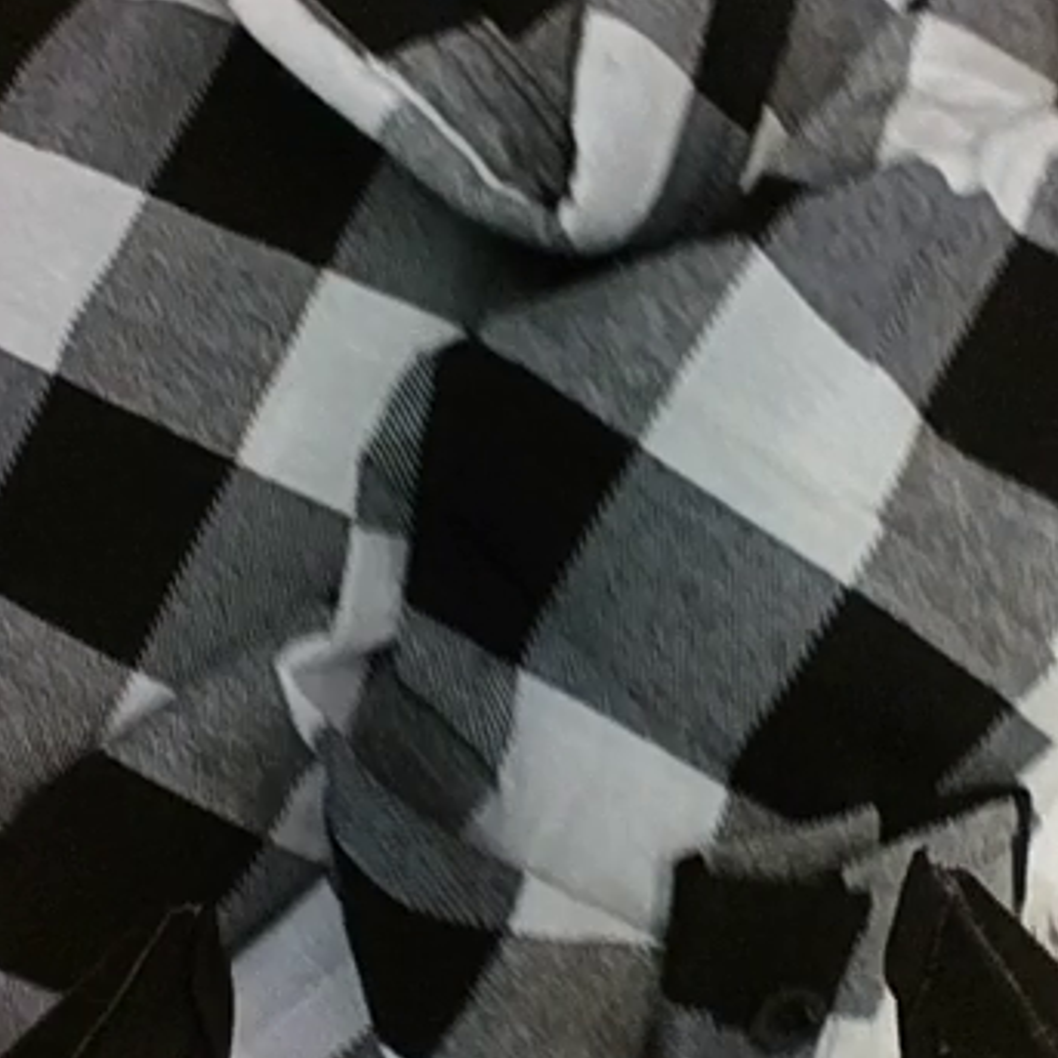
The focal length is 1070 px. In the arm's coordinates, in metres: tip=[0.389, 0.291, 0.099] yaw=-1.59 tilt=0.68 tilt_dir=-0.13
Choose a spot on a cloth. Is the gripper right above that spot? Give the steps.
Cloth: at (479, 491)
Going straight down, the gripper lands at: (500, 857)
Error right in the picture ≈ -0.002 m
Error up in the picture ≈ 0.056 m
Picture right, in the arm's axes = (cos(yaw), sin(yaw)) = (cos(-1.59), sin(-1.59)) = (-0.019, -1.000)
Picture up, in the arm's axes = (-sin(yaw), cos(yaw)) = (1.000, -0.019)
Move = error right × picture right + error up × picture up = -0.002 × (-0.019, -1.000) + 0.056 × (1.000, -0.019) = (0.056, 0.001) m
New position = tip + move = (0.389, 0.291) + (0.056, 0.001) = (0.445, 0.292) m
Length of the move = √(0.056² + 0.001²) = 0.056 m
Lined up (within 0.02 m)? 0.056 ≥ 0.02, so no
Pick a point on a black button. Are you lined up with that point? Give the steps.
Black button: at (788, 1019)
Going straight down, the gripper lands at: (500, 857)
Error right in the picture ≈ 0.045 m
Error up in the picture ≈ -0.030 m
Picture right, in the arm's axes = (cos(yaw), sin(yaw)) = (cos(-1.59), sin(-1.59)) = (-0.019, -1.000)
Picture up, in the arm's axes = (-sin(yaw), cos(yaw)) = (1.000, -0.019)
Move = error right × picture right + error up × picture up = 0.045 × (-0.019, -1.000) + (-0.030) × (1.000, -0.019) = (-0.031, -0.044) m
New position = tip + move = (0.389, 0.291) + (-0.031, -0.044) = (0.358, 0.247) m
Length of the move = √((-0.031)² + (-0.044)²) = 0.054 m
Lined up (within 0.02 m)? 0.054 ≥ 0.02, so no
